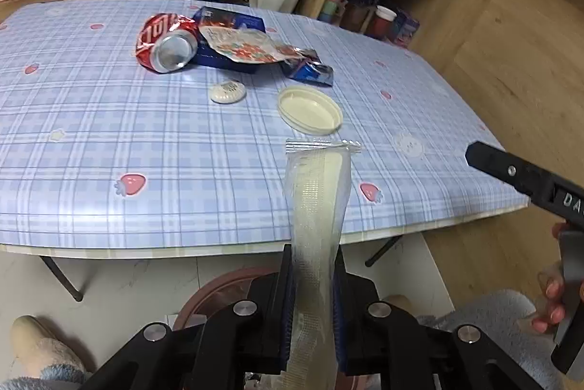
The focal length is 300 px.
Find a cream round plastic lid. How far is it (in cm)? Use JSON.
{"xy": [305, 109], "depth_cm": 39.7}
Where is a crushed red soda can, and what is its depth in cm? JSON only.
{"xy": [167, 40], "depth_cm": 31.2}
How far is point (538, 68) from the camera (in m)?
0.61
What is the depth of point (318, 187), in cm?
11.9
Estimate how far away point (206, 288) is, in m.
0.34
